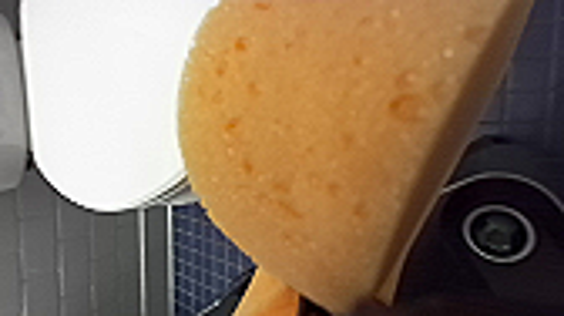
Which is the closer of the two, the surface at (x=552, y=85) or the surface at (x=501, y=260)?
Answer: the surface at (x=501, y=260)
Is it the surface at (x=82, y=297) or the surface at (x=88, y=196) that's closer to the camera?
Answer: the surface at (x=88, y=196)
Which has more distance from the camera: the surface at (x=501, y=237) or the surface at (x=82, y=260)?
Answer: the surface at (x=82, y=260)
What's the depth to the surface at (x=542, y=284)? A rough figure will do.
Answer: 26 cm
